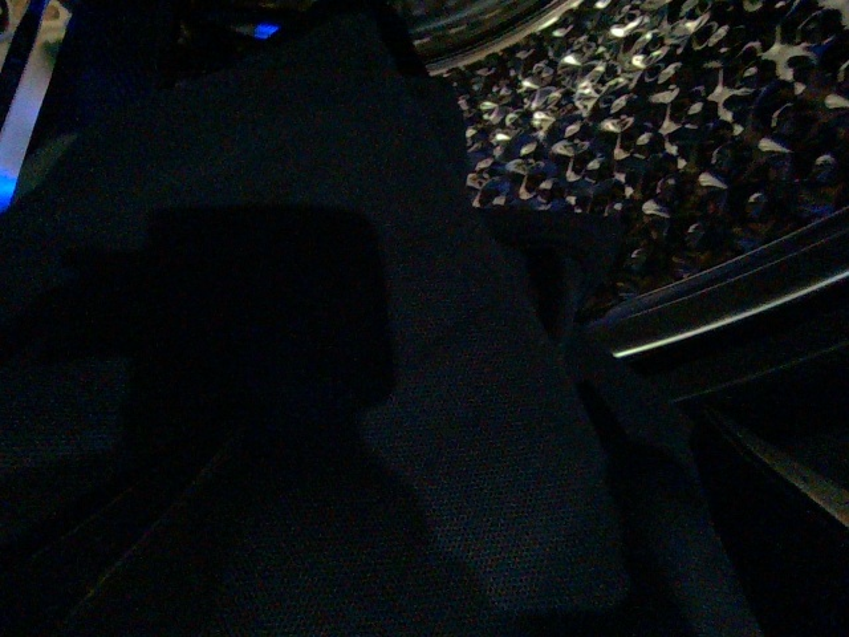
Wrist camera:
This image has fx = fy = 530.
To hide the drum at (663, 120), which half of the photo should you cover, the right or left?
right
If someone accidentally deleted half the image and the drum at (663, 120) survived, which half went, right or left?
left
